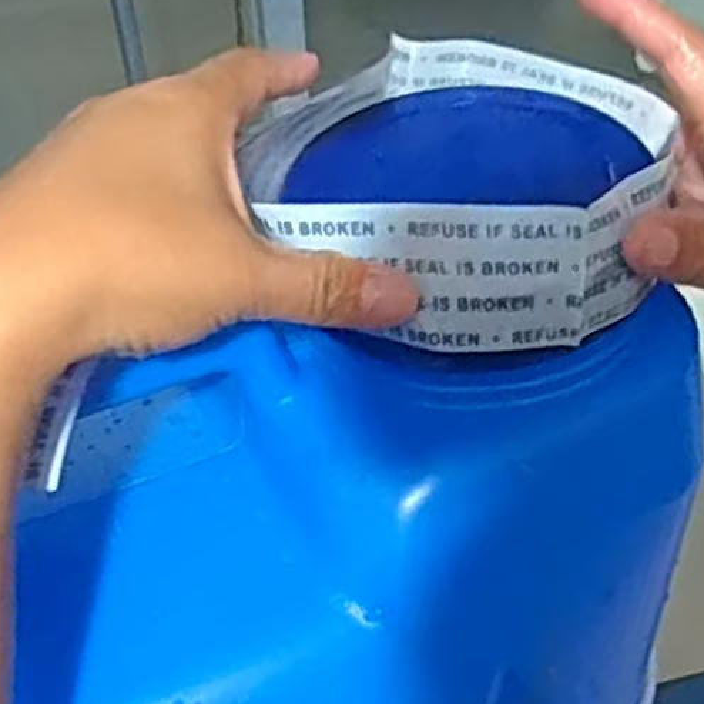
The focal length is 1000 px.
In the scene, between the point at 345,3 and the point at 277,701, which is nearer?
the point at 277,701

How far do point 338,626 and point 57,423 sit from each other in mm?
100

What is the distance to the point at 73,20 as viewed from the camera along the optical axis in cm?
81.0

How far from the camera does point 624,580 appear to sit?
341mm

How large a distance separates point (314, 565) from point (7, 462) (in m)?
0.113

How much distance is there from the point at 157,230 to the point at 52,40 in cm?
62.6

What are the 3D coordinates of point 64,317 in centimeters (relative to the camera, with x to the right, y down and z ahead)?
(-6.0, -0.7, 21.5)

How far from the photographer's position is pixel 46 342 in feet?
0.702

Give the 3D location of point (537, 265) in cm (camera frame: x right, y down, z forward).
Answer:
(5.0, -2.3, 26.7)

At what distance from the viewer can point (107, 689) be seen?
0.901 feet

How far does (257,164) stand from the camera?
1.037 ft

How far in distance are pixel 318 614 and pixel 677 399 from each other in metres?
0.137

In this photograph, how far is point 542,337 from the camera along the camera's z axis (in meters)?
0.276

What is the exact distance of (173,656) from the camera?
0.930 ft

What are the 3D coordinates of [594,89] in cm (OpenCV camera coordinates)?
(8.2, -8.8, 34.1)

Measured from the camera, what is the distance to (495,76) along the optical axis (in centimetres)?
35.0

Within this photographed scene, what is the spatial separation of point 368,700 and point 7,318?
15.9 cm

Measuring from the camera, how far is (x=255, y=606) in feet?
0.965
